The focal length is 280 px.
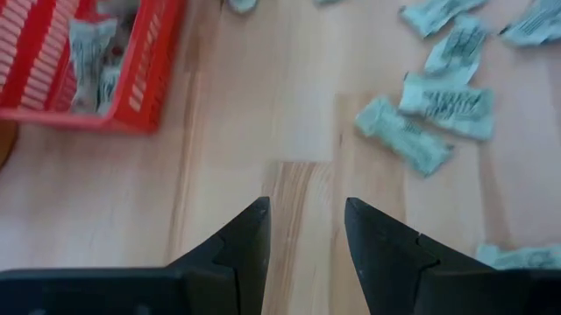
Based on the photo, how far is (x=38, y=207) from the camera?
0.629ft

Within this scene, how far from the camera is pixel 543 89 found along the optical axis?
0.174 metres

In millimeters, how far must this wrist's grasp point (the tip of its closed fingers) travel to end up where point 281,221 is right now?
66

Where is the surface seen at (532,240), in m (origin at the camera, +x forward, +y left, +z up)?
(0.154, -0.137, -0.044)

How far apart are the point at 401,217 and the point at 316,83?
0.332 feet

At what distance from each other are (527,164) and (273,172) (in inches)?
5.90

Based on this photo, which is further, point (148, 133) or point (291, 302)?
point (148, 133)

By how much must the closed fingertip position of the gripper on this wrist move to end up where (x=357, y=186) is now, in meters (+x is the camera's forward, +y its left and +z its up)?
(0.062, -0.035, 0.003)

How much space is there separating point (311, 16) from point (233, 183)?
5.26 inches

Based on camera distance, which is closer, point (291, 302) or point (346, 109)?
point (291, 302)

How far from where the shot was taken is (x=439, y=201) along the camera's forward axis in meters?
0.164

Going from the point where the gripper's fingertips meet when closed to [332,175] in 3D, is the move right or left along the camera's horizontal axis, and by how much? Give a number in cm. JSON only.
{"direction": "right", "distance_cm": 2.0}

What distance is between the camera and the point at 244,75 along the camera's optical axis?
0.200m

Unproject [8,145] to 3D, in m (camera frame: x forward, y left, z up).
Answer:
(0.201, 0.196, 0.010)

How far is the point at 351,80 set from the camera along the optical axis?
0.624 feet

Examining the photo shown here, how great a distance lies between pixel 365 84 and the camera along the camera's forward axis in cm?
18.8

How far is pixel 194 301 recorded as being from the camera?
0.123 feet

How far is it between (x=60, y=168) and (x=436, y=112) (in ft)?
0.834

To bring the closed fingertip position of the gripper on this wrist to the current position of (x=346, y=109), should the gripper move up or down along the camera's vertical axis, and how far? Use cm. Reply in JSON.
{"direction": "up", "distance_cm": 5.2}

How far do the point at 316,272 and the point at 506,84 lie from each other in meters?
0.167

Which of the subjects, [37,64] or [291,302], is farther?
[37,64]

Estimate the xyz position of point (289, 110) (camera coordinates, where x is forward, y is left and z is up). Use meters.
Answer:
(0.190, -0.004, 0.033)

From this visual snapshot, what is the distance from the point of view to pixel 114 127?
156 mm

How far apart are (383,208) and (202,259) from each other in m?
0.131

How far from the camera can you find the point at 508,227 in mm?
157
